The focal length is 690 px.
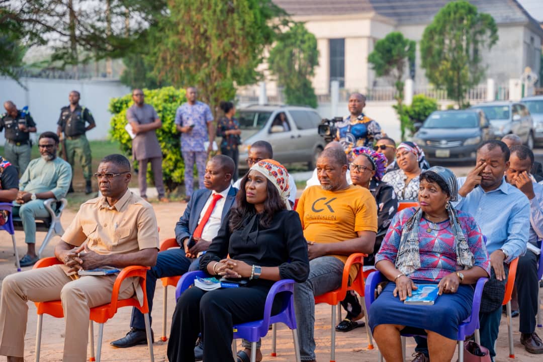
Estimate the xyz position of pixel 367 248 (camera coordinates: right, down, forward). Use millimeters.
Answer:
(722, 504, 5145)

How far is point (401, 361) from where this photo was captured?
13.9 feet

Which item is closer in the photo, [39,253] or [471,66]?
[39,253]

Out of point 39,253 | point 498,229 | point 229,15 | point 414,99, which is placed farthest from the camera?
point 414,99

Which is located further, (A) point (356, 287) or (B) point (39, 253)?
(B) point (39, 253)

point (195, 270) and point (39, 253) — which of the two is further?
point (39, 253)

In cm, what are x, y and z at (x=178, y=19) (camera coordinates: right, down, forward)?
(-201, -351, 1488)

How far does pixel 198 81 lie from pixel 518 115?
11.1 meters

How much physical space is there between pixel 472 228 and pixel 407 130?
24.2m

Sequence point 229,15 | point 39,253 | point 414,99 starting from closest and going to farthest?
point 39,253 < point 229,15 < point 414,99

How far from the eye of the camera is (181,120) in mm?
12547

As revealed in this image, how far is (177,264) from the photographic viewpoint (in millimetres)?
5539

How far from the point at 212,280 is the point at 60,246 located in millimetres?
1272

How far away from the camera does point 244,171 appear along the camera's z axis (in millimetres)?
16828

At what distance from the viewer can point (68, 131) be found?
1309cm

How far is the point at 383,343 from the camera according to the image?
4227 millimetres

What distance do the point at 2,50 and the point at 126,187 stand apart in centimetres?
984

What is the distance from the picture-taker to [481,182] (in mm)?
5156

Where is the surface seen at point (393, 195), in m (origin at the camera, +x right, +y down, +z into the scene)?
(1.04, 0.12, 5.85)

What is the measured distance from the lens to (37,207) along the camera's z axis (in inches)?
313

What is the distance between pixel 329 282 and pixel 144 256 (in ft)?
4.36

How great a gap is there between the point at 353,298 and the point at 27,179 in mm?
4463

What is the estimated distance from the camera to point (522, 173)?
18.9ft
